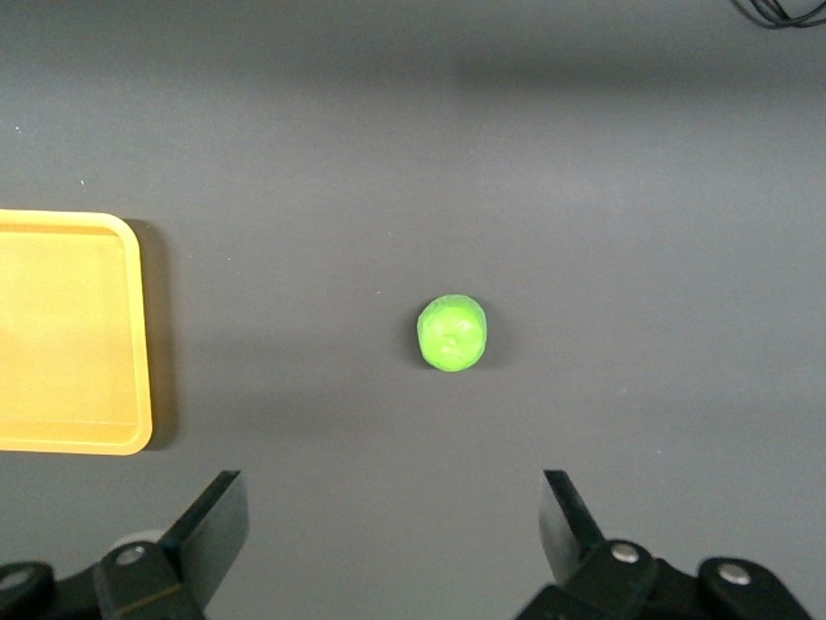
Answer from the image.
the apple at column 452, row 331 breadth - 7 cm
